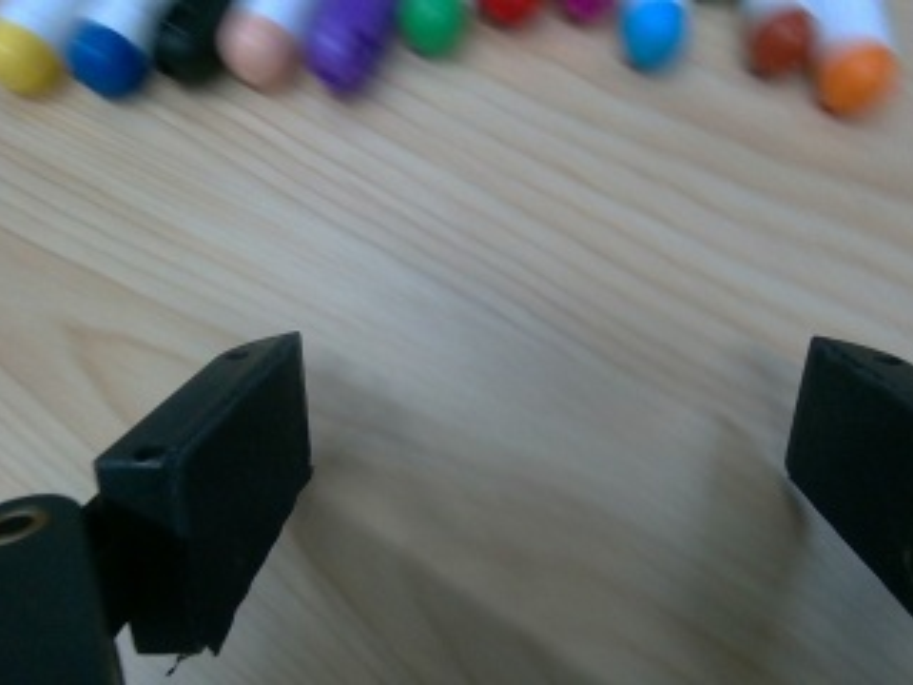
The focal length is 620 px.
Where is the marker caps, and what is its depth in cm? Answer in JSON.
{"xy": [355, 32], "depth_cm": 13.5}
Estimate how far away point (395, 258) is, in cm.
12.4
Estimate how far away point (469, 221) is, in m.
0.128
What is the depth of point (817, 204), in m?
0.131
